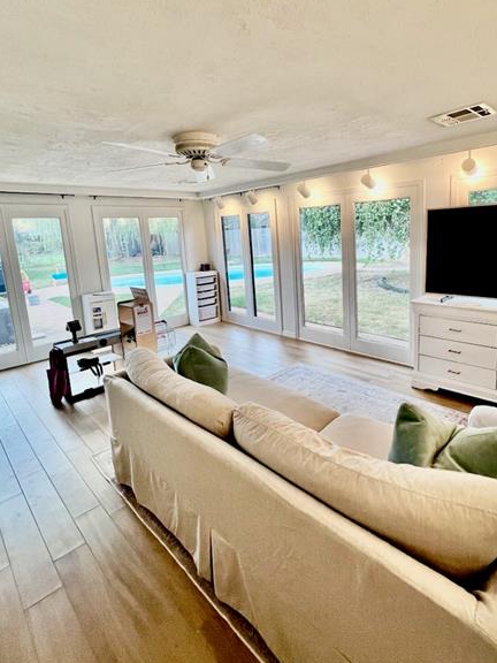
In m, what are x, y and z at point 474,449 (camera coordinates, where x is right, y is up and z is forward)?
(0.78, -0.39, 1.21)

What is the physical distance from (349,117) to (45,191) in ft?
13.6

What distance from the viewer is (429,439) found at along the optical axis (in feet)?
4.21

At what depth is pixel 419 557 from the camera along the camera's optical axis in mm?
1019

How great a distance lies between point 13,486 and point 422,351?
11.4ft

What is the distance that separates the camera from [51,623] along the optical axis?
5.82ft

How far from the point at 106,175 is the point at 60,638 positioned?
404cm

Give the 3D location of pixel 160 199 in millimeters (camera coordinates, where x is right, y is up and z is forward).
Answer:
(-1486, 2300, 5967)

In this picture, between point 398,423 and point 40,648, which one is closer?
point 398,423

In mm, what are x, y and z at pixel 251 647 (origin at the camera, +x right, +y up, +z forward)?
(26, -1226, 1575)

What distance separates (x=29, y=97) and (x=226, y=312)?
5.01 metres

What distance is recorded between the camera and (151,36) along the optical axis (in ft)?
4.19

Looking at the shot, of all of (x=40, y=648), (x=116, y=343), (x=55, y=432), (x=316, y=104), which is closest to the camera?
(x=40, y=648)

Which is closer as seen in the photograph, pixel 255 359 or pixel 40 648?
pixel 40 648

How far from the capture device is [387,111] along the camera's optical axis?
2170 mm

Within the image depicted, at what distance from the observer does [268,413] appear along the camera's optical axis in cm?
155

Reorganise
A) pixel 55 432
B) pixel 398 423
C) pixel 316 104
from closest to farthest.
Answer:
1. pixel 398 423
2. pixel 316 104
3. pixel 55 432

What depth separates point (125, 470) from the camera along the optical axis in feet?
8.02

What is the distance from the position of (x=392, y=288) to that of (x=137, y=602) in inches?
141

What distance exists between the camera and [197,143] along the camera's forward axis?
2.48m

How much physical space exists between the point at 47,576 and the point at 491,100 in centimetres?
369

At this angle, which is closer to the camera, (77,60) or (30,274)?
(77,60)

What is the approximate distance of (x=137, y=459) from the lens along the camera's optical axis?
2225 mm
